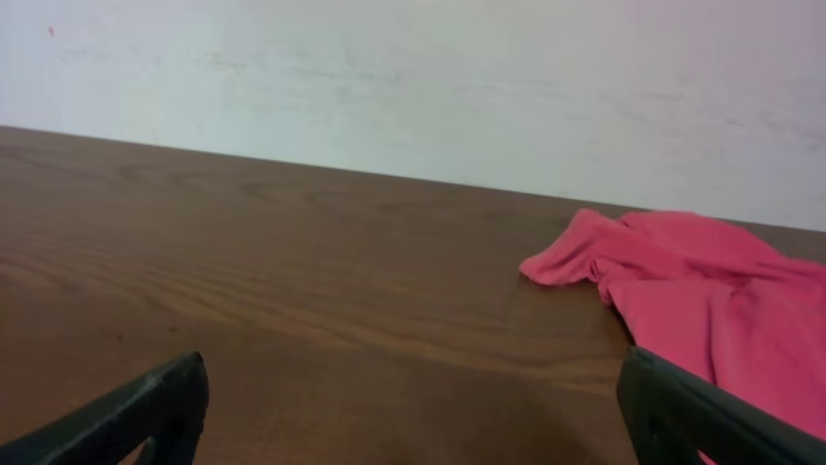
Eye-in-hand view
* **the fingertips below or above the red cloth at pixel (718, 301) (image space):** below
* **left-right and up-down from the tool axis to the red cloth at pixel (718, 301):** 24.8 cm to the right / 12.0 cm down
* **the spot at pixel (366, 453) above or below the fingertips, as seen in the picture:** below
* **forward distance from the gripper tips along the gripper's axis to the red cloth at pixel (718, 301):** 21.1 cm
